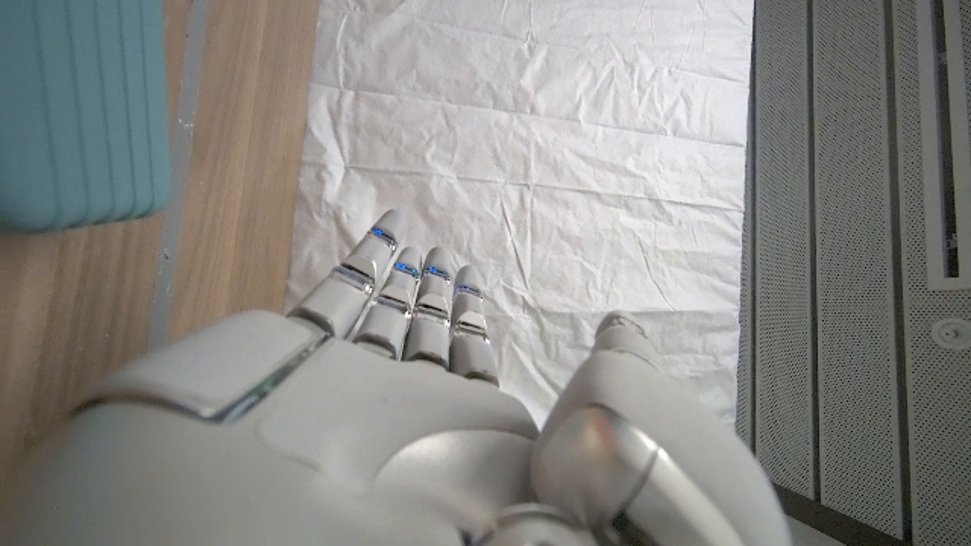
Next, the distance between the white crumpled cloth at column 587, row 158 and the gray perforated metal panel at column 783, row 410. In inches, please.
50.1 in.
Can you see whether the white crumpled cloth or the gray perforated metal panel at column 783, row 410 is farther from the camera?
The gray perforated metal panel.
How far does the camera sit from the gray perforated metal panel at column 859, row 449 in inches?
40.3 in.
